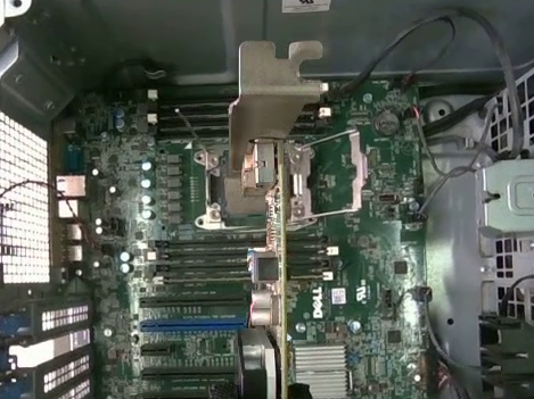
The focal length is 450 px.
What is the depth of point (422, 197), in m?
0.380
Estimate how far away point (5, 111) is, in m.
0.286
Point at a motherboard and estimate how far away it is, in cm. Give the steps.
Pixel: (167, 234)
Edge pixels: (71, 267), (424, 256)
Size in the image = √((424 - 71)² + (267 - 256)²) = 353 px
Physical size ≈ 29.9 cm
Depth = focal length · physical size / size in the image = 450 · 29.9 / 353 = 38.1 cm
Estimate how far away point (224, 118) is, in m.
0.385
